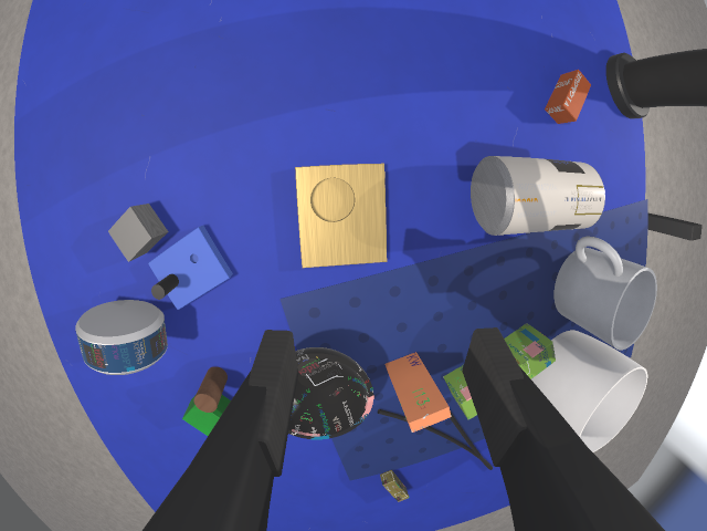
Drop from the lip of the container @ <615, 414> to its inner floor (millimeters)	111
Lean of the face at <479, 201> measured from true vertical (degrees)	0
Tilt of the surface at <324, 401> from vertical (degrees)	41
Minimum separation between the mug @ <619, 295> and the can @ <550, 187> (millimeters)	9
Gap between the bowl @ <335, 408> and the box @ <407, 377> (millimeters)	20
